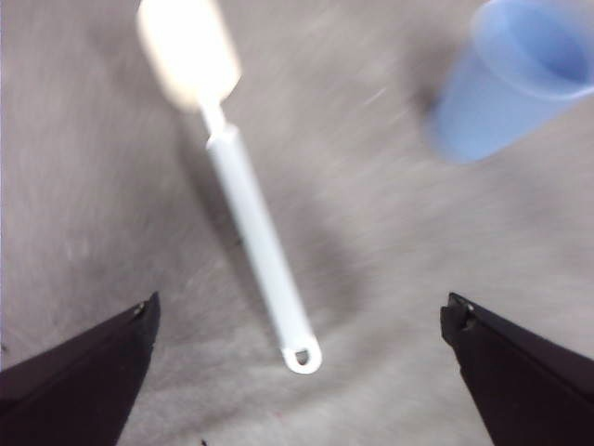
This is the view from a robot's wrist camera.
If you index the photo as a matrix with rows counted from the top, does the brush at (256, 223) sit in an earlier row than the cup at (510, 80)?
No.
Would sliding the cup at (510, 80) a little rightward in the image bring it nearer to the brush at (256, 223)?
No.
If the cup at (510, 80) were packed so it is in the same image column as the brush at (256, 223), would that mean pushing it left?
Yes.
